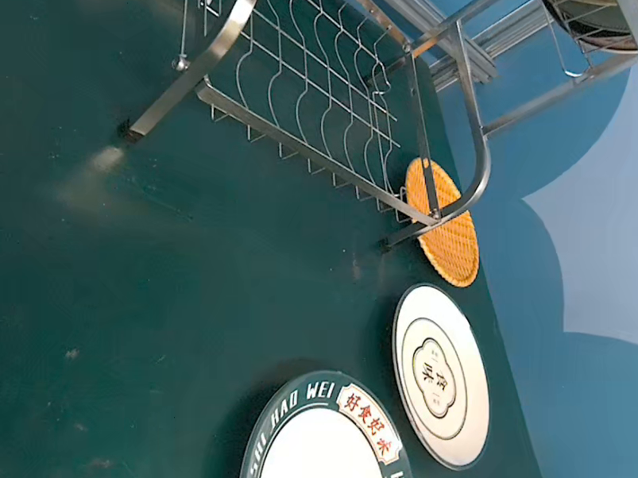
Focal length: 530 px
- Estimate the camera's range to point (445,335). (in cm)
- 63.9 centimetres
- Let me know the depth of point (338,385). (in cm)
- 45.7 centimetres
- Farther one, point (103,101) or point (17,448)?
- point (103,101)
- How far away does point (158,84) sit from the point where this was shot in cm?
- 44.8 centimetres
